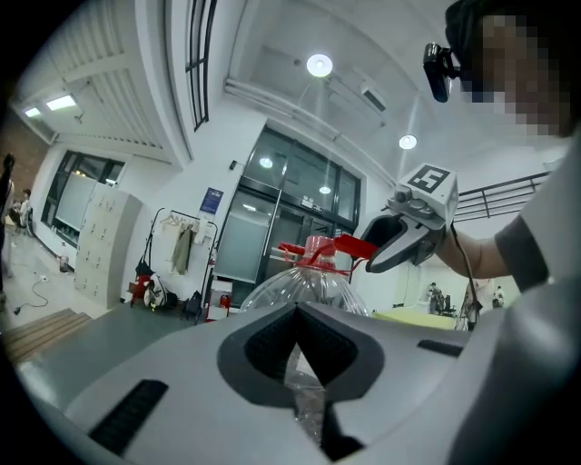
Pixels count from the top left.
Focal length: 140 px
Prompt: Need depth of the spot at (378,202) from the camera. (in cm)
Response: That's 428.6 cm.

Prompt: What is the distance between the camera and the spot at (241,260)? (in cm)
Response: 271.6 cm or so.

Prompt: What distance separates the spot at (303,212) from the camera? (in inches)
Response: The spot at (303,212) sits about 130.1 in away.

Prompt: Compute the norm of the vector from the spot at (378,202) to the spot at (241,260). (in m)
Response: My estimate is 4.609 m.

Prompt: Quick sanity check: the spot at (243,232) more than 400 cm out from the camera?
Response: No.

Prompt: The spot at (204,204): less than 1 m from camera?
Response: No.

